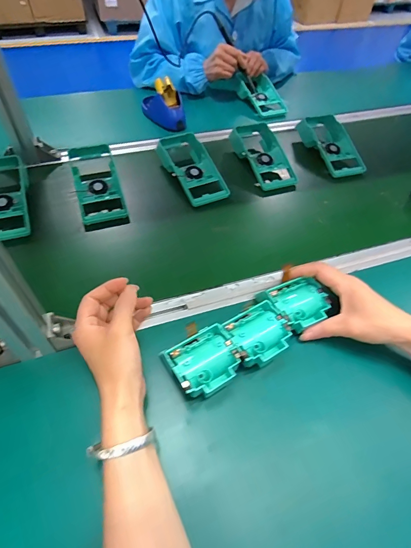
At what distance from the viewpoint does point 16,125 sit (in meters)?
0.602

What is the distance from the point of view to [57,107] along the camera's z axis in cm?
95.2

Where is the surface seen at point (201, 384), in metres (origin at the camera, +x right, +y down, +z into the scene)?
(-0.005, 0.118, 0.348)

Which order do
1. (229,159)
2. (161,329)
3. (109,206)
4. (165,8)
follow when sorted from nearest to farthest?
(161,329) → (109,206) → (229,159) → (165,8)

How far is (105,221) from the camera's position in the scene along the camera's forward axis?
56.4 cm

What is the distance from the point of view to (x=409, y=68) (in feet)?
4.134

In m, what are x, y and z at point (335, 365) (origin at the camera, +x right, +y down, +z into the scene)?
(0.171, 0.121, 0.427)

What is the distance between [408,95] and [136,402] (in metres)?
1.574

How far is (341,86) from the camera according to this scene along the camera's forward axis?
1.255 metres

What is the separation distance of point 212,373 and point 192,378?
0.075 feet

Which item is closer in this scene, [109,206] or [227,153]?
[109,206]

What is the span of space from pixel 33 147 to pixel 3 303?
0.452 meters

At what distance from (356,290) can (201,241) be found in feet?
0.947

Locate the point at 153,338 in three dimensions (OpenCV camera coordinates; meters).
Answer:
(-0.071, 0.087, 0.444)

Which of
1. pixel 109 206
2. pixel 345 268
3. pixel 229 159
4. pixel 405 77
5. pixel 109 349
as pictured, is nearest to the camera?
pixel 109 349

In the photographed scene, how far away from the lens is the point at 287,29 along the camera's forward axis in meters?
1.040

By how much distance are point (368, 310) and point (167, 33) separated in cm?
93.4

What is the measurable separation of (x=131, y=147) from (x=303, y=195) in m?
0.363

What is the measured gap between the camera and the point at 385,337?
1.231 ft

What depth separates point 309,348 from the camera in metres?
0.428

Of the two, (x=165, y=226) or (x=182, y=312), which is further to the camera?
(x=165, y=226)

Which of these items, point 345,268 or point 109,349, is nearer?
point 109,349

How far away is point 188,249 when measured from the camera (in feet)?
1.954
